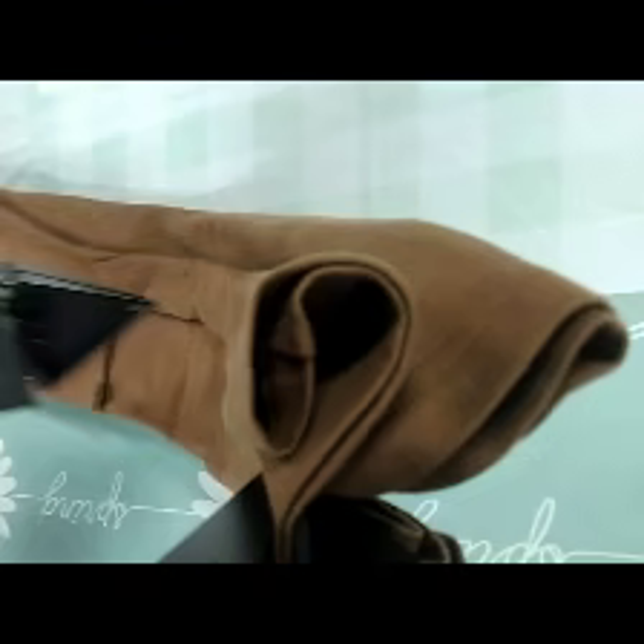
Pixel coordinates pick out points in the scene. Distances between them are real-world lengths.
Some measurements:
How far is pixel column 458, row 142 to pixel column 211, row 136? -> Around 0.184 metres
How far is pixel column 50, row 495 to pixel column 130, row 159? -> Around 0.286 metres
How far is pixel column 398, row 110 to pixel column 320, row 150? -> Around 0.056 metres
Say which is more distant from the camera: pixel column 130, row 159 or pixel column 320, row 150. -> Pixel column 130, row 159
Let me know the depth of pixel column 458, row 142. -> Around 0.387 metres
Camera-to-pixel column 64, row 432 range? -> Around 0.550 metres
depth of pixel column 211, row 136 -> Around 0.480 metres
